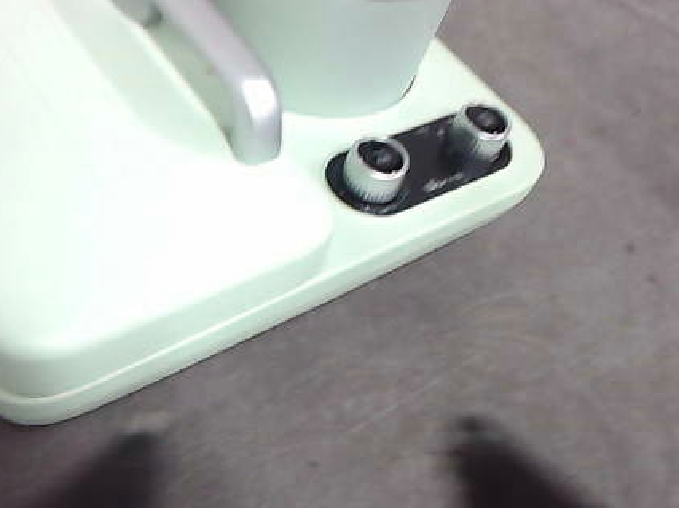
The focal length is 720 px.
Q1. i need the depth for the point at (329, 295)
Report lengths in m.
A1. 0.376 m

Q2. i need the depth for the point at (278, 180)
Report lengths in m.
A2. 0.344 m

Q3. i need the depth for the point at (72, 309)
Report lengths in m.
A3. 0.274 m

Q4. i need the depth for the point at (273, 179)
Report lengths in m.
A4. 0.344 m

